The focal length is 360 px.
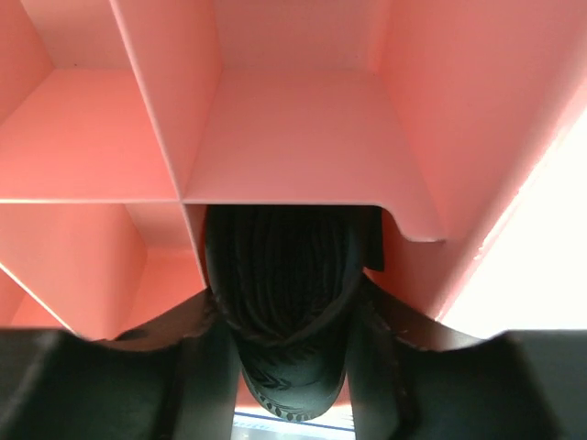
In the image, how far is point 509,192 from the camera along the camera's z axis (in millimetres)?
62

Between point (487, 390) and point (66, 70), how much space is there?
0.155 meters

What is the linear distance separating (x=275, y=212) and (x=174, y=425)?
0.064 metres

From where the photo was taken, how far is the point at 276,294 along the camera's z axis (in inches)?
4.09

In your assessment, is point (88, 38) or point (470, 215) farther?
point (88, 38)

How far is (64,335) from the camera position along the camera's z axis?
0.036 metres

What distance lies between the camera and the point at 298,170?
9.3cm

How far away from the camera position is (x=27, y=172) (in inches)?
3.58

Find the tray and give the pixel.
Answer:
[293, 137]

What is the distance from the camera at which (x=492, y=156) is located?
6.6cm

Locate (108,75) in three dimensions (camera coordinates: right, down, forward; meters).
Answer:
(-0.066, -0.050, 0.128)

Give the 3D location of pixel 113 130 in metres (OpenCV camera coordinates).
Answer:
(-0.052, -0.025, 0.104)

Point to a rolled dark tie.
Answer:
[285,276]

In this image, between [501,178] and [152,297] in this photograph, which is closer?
[501,178]

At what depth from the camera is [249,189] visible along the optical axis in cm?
8.8

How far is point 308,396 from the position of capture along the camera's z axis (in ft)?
0.380

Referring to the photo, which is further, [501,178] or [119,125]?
[119,125]

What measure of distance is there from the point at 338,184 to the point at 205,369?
0.052 m

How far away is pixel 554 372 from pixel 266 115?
0.096 metres
